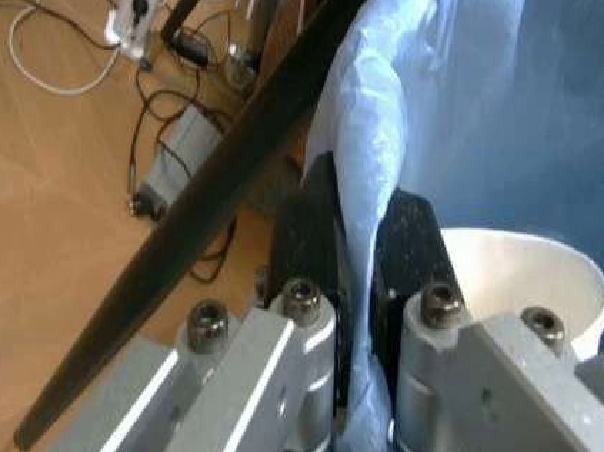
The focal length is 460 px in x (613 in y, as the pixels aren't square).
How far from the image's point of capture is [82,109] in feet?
3.38

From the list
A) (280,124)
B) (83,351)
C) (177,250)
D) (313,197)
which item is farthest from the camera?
(83,351)

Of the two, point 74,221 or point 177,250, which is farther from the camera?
point 74,221

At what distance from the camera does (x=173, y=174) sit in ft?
3.50

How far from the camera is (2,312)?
0.78 meters

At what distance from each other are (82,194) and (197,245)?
0.61 meters

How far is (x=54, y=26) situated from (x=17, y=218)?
416 mm

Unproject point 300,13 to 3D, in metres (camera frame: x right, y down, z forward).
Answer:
(0.000, -0.403, 1.134)

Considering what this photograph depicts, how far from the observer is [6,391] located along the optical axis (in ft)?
2.42

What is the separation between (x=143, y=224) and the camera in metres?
1.02

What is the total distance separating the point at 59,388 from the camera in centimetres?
56.7

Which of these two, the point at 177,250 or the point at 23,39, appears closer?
the point at 177,250

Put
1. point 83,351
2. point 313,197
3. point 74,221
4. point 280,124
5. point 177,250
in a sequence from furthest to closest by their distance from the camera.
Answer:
point 74,221 → point 83,351 → point 177,250 → point 280,124 → point 313,197

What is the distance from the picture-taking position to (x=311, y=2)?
3.785 ft

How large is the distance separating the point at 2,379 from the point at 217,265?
46.7 cm

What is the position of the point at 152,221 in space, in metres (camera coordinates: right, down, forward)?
(-0.332, -0.008, 1.030)

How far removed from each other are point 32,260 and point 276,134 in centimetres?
65.9

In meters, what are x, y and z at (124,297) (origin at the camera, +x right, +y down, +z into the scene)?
(-0.184, 0.056, 0.487)

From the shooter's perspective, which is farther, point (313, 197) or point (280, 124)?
point (280, 124)

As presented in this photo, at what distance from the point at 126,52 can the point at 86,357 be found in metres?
0.81

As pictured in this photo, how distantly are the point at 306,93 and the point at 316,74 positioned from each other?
0.051 feet

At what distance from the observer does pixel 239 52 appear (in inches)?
55.14

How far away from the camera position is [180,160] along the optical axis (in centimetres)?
109.8
